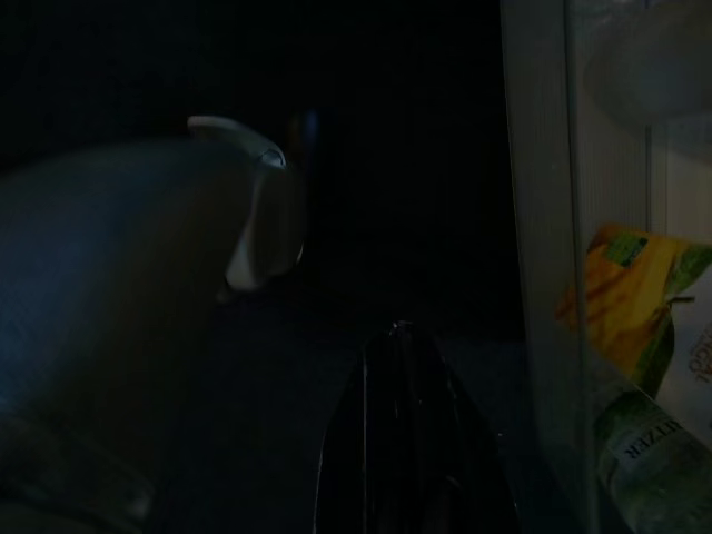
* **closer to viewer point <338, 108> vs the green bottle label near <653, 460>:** the green bottle label near <653, 460>
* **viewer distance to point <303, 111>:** 63.4 cm
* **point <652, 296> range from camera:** 22.8 cm
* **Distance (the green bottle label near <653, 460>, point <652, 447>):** 0.6 cm
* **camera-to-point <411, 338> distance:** 9.7 cm
